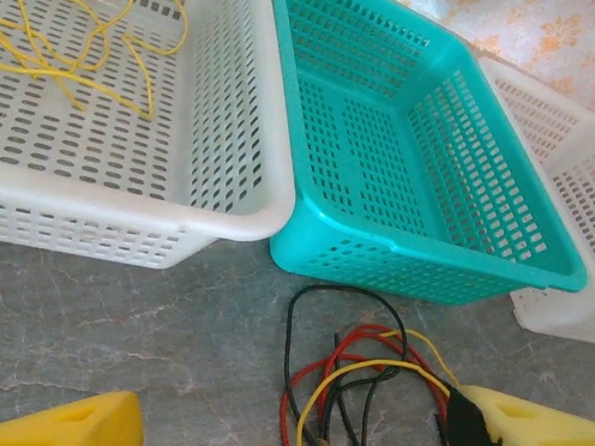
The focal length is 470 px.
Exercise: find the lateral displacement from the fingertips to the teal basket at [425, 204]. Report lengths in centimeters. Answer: 14 right
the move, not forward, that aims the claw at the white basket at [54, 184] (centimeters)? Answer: 10 left; 1 up
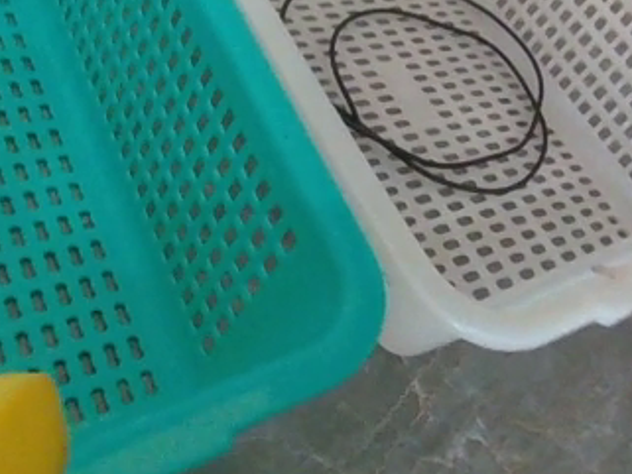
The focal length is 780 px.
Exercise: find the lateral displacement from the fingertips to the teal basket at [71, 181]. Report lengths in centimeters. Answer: 16 left
